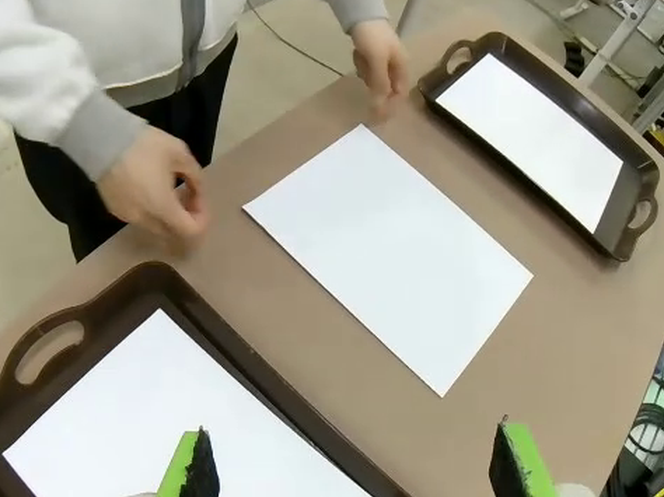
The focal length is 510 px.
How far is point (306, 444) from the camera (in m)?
0.45
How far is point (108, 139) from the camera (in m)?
0.40
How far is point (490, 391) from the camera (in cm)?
52.5
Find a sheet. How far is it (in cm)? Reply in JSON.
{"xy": [492, 100], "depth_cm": 72.7}
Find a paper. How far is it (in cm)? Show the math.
Location: (408, 263)
Edges: (305, 165), (486, 336)
Size in pixels = sqrt((486 - 305)^2 + (336 - 165)^2) = 249 px
Physical size ≈ 29.0 cm
Distance = focal length * physical size / size in pixels = 510 * 29.0 / 249 = 59.4 cm
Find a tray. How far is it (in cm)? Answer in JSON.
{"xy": [632, 200], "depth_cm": 72.1}
